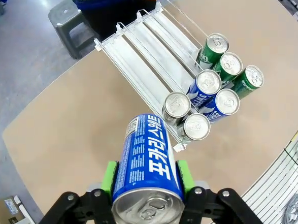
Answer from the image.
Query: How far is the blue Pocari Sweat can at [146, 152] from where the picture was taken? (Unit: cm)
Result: Looks like 13.2 cm.
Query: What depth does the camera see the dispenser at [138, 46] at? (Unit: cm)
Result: 50.3 cm from the camera.
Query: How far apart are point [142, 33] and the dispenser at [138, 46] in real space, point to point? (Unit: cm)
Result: Roughly 4.6 cm in a straight line.
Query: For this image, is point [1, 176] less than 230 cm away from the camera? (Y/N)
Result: Y
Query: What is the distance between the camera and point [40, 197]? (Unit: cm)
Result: I'd estimate 43.6 cm.
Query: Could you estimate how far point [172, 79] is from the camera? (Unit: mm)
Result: Around 482 mm.
